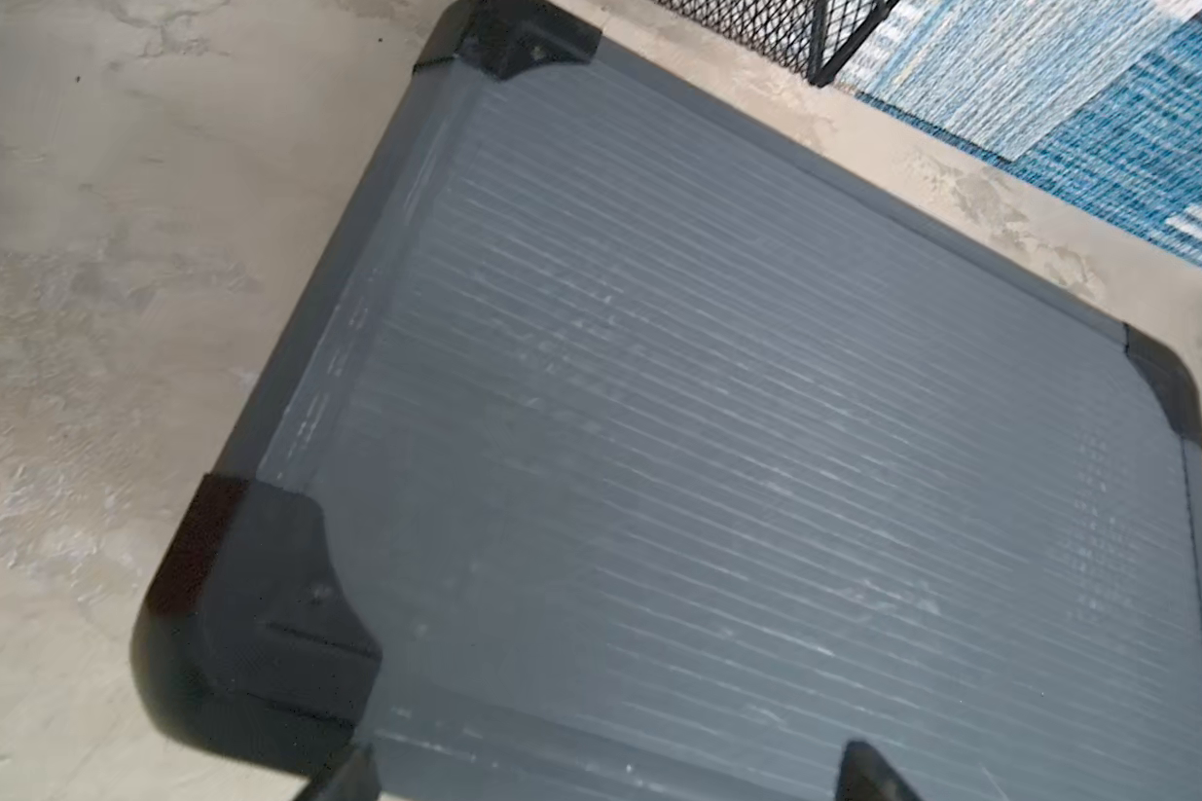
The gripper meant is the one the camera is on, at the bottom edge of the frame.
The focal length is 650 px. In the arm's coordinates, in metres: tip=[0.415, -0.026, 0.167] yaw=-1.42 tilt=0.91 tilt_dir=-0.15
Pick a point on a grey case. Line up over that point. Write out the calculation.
Grey case: at (715, 491)
Spot straight below the gripper: (529, 745)
Offset right in the image ≈ 0.047 m
Offset up in the image ≈ 0.055 m
Image right, in the arm's axes = (cos(yaw), sin(yaw)) = (cos(-1.42), sin(-1.42)) = (0.150, -0.989)
Image up, in the arm's axes = (-sin(yaw), cos(yaw)) = (0.989, 0.150)
Move = offset right * image right + offset up * image up = 0.047 * (0.150, -0.989) + 0.055 * (0.989, 0.150) = (0.061, -0.038) m
New position = tip + move = (0.415, -0.026) + (0.061, -0.038) = (0.476, -0.064) m
Distance to move = sqrt(0.061^2 + (-0.038)^2) = 0.072 m
Already lined up (within 0.02 m)? 0.072 >= 0.02, so no
